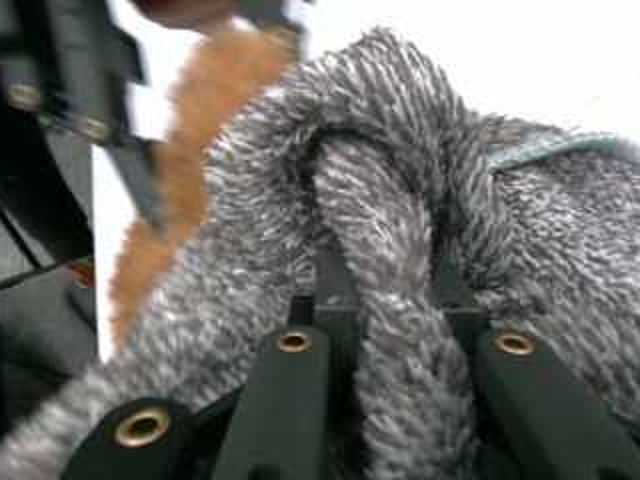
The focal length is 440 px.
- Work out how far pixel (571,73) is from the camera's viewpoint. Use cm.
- Around 28.7 cm.
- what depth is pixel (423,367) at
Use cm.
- Its depth is about 6.7 cm.
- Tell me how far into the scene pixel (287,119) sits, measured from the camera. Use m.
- Looks like 0.086 m.
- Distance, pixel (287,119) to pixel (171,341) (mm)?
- Roughly 51 mm in a straight line.
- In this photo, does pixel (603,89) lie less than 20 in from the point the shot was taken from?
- yes
